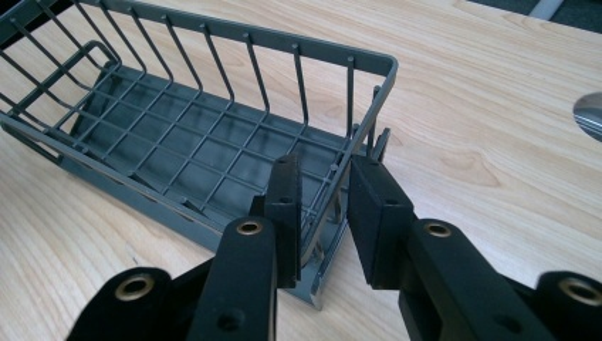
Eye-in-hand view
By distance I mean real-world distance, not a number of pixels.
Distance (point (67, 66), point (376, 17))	10.4 in.
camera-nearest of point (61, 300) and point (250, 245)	Point (250, 245).
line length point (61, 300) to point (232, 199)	5.0 in.
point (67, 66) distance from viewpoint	9.0 in.
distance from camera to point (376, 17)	11.6 in.
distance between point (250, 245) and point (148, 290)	0.8 in.
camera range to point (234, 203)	7.9 in.
